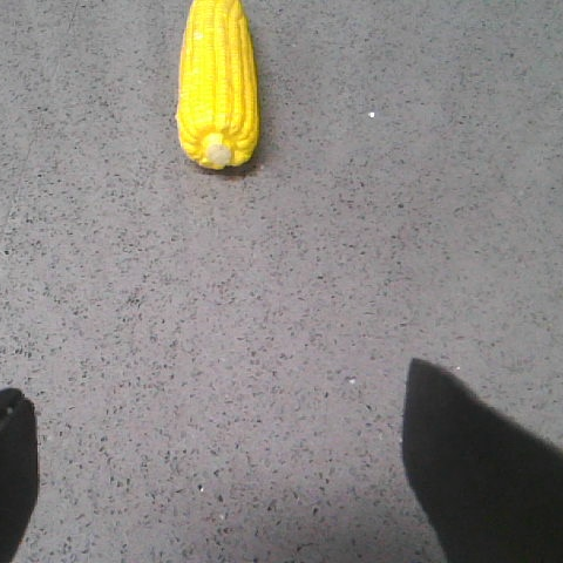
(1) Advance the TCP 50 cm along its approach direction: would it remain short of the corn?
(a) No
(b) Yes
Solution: (a)
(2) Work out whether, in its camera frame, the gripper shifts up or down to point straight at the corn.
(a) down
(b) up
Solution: (b)
